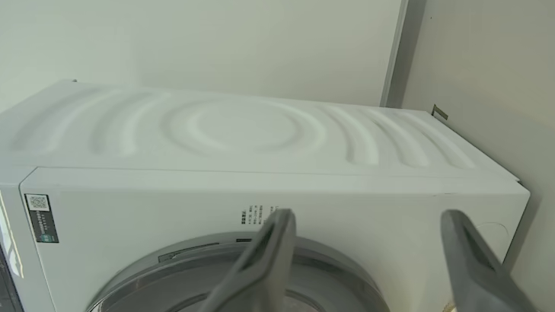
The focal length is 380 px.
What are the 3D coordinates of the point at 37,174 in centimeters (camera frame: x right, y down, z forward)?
(-27.1, 2.5, 48.1)

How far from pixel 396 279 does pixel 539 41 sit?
436 mm

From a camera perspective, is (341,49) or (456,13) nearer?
(456,13)

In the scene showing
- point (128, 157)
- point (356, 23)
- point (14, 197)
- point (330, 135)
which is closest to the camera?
point (14, 197)

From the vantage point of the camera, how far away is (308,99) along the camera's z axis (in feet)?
3.451

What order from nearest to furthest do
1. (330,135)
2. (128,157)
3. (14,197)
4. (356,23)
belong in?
(14,197) → (128,157) → (330,135) → (356,23)

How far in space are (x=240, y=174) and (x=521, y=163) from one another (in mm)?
445

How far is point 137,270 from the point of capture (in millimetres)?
506

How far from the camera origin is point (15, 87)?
1.028m

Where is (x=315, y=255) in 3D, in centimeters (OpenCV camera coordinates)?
(4.9, 13.4, 49.2)

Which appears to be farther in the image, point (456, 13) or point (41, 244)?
point (456, 13)

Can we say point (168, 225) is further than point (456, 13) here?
No

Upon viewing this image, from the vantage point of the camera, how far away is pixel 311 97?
41.29 inches

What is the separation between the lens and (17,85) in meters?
1.027

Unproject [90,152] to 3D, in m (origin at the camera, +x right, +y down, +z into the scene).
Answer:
(-0.246, -0.001, 0.556)

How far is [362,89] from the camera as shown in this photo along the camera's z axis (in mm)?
1043

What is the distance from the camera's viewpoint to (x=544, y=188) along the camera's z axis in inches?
19.43

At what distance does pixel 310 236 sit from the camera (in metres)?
0.510

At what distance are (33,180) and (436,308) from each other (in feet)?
1.973

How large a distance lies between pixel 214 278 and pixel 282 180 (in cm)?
15.7

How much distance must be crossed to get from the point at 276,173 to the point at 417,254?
0.249m

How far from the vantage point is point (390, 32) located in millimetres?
988

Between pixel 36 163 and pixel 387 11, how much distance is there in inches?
32.36
